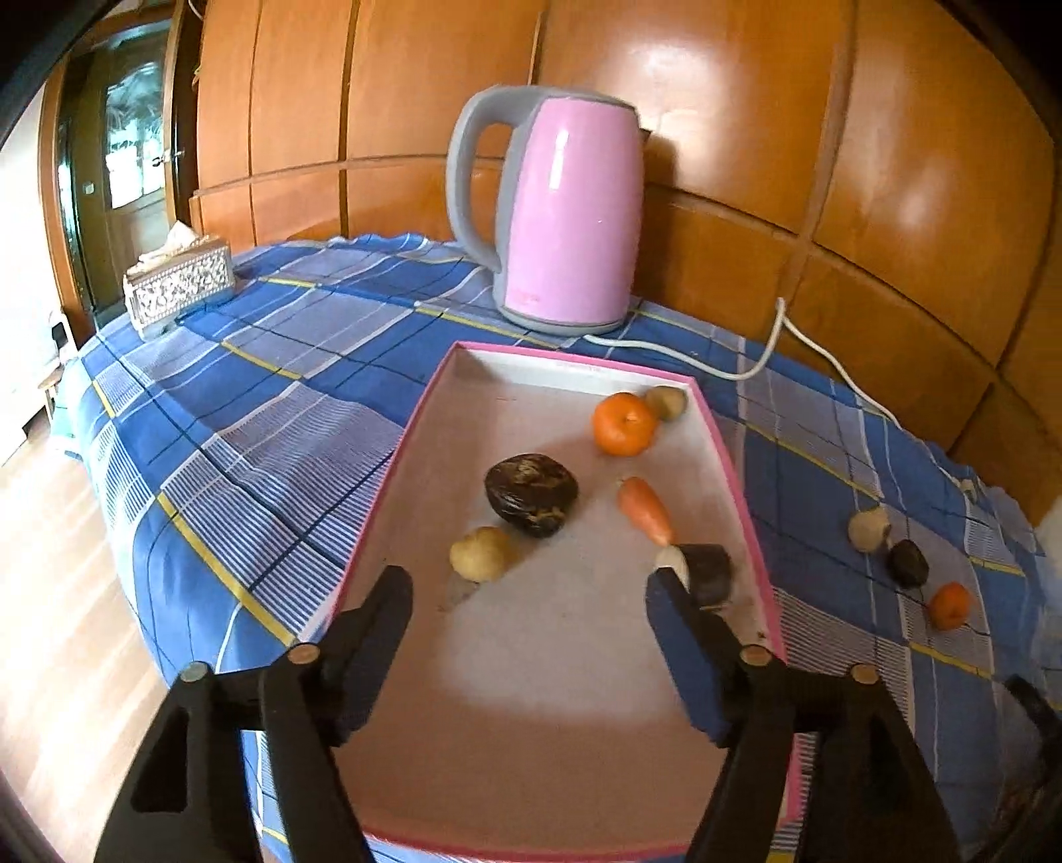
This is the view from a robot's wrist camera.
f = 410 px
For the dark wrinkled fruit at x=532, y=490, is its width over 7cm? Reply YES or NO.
NO
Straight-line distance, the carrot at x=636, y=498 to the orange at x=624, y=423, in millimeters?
52
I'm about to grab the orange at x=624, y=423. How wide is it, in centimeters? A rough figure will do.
4
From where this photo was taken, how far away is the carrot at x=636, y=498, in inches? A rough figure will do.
8
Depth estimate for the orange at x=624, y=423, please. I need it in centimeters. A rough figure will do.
24
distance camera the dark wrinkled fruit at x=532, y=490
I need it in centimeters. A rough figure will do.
20
